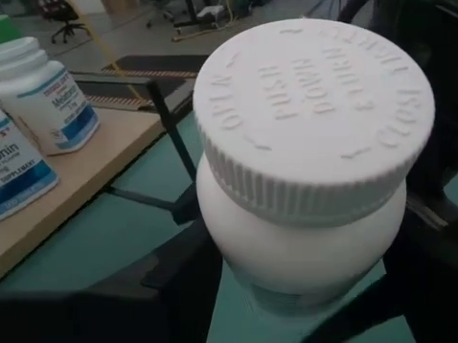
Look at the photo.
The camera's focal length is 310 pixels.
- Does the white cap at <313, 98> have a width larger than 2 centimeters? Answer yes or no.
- Yes
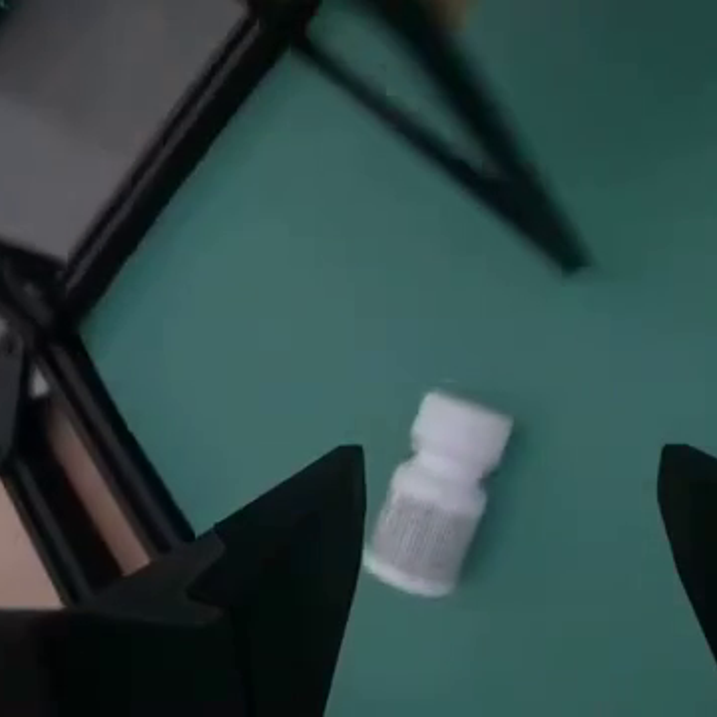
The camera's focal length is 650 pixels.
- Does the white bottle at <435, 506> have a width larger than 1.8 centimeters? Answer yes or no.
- Yes
